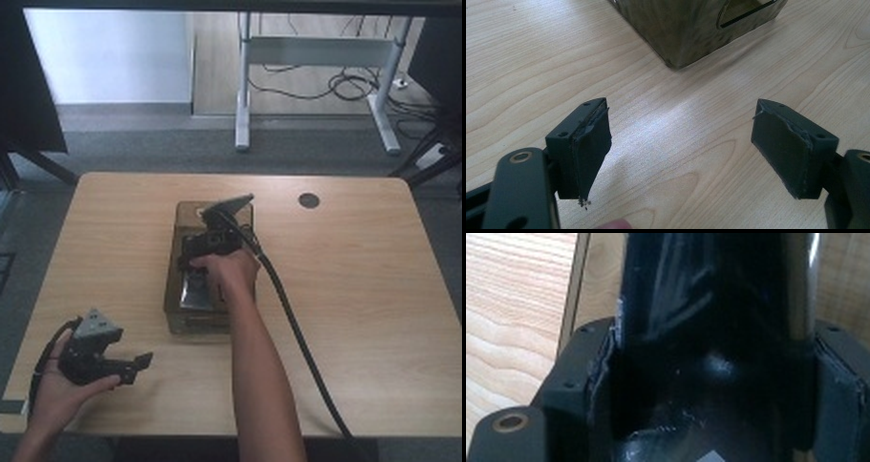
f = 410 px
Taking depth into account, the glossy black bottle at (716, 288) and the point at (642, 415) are 2.8 cm apart.
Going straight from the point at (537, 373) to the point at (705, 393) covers 17.3 cm.
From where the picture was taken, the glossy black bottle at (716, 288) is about 7.5 cm away.
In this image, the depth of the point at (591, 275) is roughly 20.2 cm.
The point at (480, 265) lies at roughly 25.1 cm from the camera.
